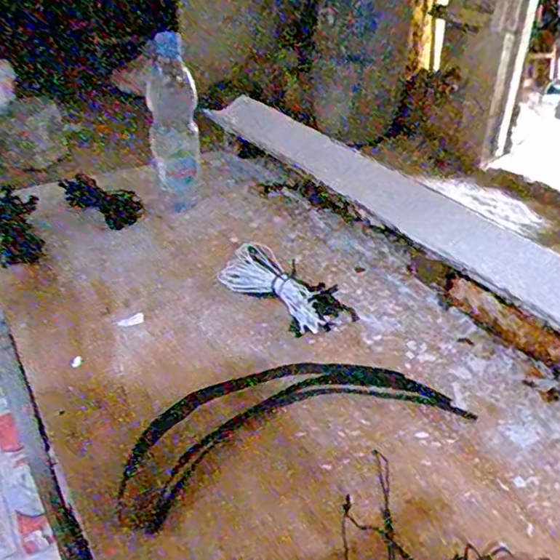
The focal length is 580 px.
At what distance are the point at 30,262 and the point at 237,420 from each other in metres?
0.382

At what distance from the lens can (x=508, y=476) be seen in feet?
1.594

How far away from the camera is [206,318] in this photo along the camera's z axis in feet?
2.087

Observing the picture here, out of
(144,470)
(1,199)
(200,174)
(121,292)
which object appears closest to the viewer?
(144,470)

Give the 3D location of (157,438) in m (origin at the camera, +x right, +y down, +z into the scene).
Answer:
(-0.111, 0.144, 0.521)

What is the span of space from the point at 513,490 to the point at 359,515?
13.2 cm

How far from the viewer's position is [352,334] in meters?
0.626

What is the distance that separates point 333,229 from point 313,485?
1.391ft

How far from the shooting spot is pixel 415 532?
438 millimetres

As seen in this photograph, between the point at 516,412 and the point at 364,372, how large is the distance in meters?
0.147

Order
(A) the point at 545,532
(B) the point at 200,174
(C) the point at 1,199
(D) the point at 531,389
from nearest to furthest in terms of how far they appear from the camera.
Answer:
1. (A) the point at 545,532
2. (D) the point at 531,389
3. (C) the point at 1,199
4. (B) the point at 200,174

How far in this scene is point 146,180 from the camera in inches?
33.12

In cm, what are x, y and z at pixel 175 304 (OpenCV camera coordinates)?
(-11.8, 2.8, 65.3)

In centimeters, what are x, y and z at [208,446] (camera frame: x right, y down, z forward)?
(-6.3, 14.7, 50.8)

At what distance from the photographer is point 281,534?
1.439ft

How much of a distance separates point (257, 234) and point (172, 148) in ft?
0.567

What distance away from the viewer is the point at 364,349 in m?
0.607

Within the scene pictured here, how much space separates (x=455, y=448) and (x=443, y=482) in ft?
0.132

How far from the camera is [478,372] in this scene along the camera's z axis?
58.6 centimetres

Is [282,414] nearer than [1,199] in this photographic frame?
Yes

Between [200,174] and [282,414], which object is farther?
[200,174]

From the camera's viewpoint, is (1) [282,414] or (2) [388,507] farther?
(1) [282,414]

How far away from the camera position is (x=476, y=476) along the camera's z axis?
19.06 inches
